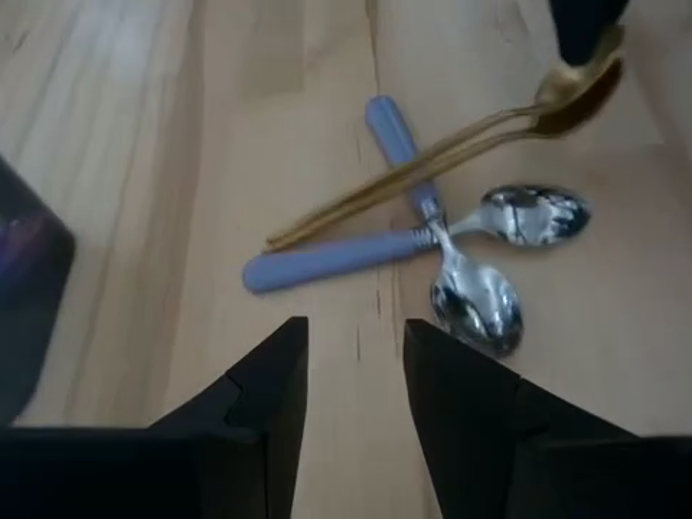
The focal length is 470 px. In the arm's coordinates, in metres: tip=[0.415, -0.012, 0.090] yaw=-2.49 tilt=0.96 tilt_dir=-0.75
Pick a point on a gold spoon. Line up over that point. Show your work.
Gold spoon: at (575, 88)
Spot straight below the gripper: (403, 441)
Error right in the picture ≈ 0.093 m
Error up in the picture ≈ 0.133 m
Picture right, in the arm's axes = (cos(yaw), sin(yaw)) = (cos(-2.49), sin(-2.49)) = (-0.795, -0.606)
Picture up, in the arm's axes = (-sin(yaw), cos(yaw)) = (0.606, -0.795)
Move = error right × picture right + error up × picture up = 0.093 × (-0.795, -0.606) + 0.133 × (0.606, -0.795) = (0.007, -0.162) m
Target = tip + move = (0.415, -0.012) + (0.007, -0.162) = (0.422, -0.174) m
Distance to move = √(0.007² + (-0.162)²) = 0.162 m
Lined up to begin with (within 0.02 m)? 0.162 ≥ 0.02, so no
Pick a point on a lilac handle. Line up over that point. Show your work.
Lilac handle: at (278, 271)
Spot straight below the gripper: (403, 441)
Error right in the picture ≈ -0.051 m
Error up in the picture ≈ 0.079 m
Picture right, in the arm's axes = (cos(yaw), sin(yaw)) = (cos(-2.49), sin(-2.49)) = (-0.795, -0.606)
Picture up, in the arm's axes = (-sin(yaw), cos(yaw)) = (0.606, -0.795)
Move = error right × picture right + error up × picture up = -0.051 × (-0.795, -0.606) + 0.079 × (0.606, -0.795) = (0.088, -0.032) m
Target = tip + move = (0.415, -0.012) + (0.088, -0.032) = (0.503, -0.044) m
Distance to move = √(0.088² + (-0.032)²) = 0.094 m
Lined up to begin with (within 0.02 m)? 0.094 ≥ 0.02, so no
